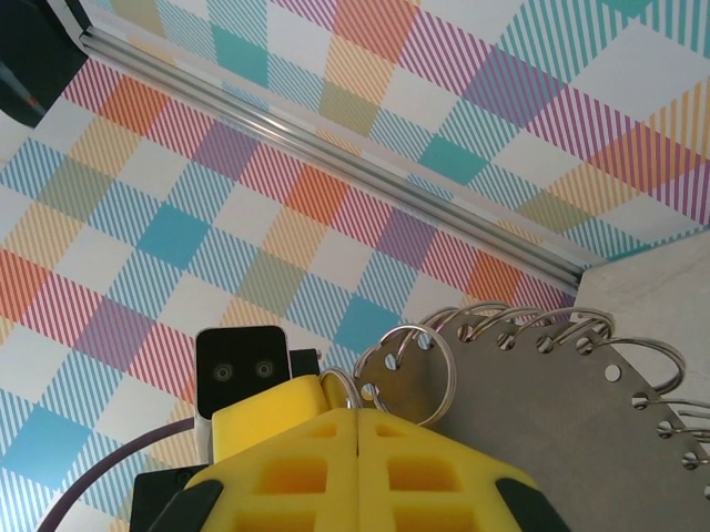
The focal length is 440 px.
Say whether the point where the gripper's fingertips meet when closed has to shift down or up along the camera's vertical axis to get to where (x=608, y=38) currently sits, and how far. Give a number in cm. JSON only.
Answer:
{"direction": "up", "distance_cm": 24.5}

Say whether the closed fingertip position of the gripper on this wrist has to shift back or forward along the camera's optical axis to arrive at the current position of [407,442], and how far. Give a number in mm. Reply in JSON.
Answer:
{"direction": "back", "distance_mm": 19}

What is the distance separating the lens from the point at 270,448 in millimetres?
73

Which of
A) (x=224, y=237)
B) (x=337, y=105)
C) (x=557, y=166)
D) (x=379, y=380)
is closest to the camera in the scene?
(x=379, y=380)

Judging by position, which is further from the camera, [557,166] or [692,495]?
[557,166]

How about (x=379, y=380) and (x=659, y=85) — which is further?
(x=659, y=85)

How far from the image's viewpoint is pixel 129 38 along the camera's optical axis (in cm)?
72.2

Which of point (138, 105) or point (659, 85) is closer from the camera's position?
point (659, 85)

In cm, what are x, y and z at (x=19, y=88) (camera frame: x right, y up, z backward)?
(-158.0, 85.9, -206.6)

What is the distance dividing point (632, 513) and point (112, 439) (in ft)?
2.240

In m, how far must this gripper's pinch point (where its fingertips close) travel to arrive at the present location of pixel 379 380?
0.023

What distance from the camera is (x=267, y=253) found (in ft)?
2.382

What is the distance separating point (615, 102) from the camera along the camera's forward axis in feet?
1.475

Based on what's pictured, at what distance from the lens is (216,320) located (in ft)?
2.255

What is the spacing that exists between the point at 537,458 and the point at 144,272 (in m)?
0.684

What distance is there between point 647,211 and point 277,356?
1.898 feet

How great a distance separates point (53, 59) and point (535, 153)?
2541 mm

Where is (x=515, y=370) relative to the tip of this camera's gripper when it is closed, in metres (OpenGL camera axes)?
(0.046, 0.005, -0.032)

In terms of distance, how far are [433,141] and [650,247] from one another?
0.356 m

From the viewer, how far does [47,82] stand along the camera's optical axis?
2193 millimetres

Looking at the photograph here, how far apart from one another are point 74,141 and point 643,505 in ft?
2.780

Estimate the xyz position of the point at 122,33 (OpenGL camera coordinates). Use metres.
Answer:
(-0.377, 0.388, -0.717)

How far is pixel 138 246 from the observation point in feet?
2.279

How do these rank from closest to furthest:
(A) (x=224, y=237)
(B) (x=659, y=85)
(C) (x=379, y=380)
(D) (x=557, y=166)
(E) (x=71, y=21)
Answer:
(C) (x=379, y=380), (B) (x=659, y=85), (D) (x=557, y=166), (A) (x=224, y=237), (E) (x=71, y=21)

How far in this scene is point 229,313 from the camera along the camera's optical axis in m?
0.693

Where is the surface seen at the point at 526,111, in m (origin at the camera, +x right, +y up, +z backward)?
(0.208, 0.185, -0.511)

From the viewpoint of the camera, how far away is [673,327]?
50.7 centimetres
